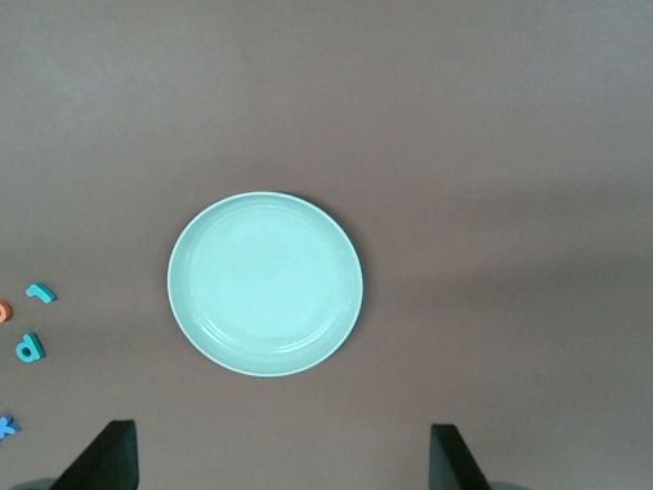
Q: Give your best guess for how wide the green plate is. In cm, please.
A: 20.1 centimeters.
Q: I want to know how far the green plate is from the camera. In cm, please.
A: 53.0 centimeters.
